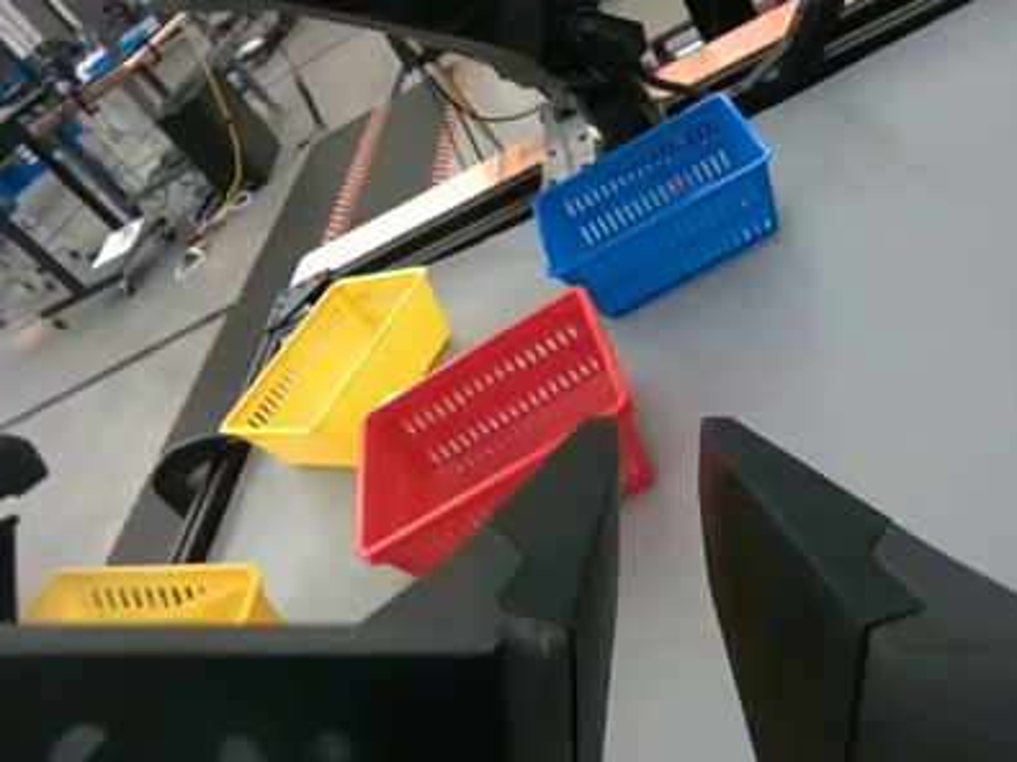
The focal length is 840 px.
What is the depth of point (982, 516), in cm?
34.4
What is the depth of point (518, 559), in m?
0.068
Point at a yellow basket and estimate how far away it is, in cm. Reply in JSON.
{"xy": [310, 374], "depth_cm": 68.4}
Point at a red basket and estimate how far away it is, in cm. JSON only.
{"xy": [464, 431], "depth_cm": 52.8}
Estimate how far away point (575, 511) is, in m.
0.077
